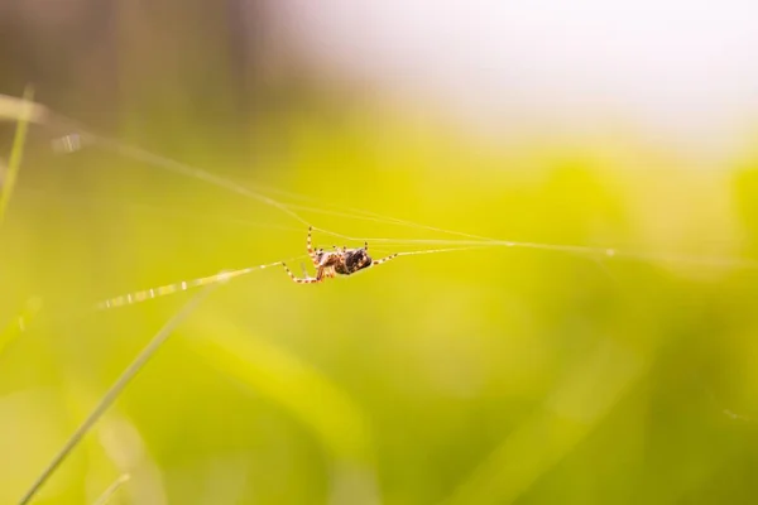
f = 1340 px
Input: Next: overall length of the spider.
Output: 0.6 in
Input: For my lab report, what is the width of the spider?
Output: 0.3 in
